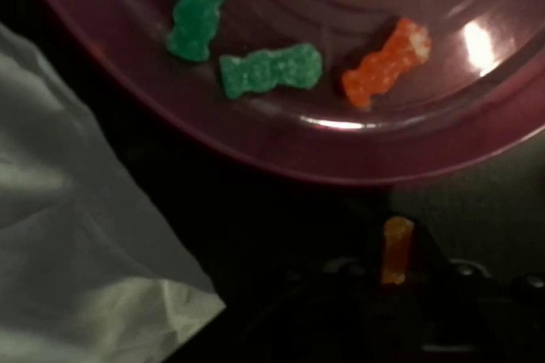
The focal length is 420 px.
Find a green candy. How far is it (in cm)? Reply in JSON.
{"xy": [287, 67], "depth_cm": 12.4}
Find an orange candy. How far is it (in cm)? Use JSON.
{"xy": [369, 79], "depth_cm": 13.0}
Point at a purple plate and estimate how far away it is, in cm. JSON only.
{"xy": [526, 52], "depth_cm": 13.9}
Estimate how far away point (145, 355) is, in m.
0.169
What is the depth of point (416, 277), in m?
0.152
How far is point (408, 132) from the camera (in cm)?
14.1
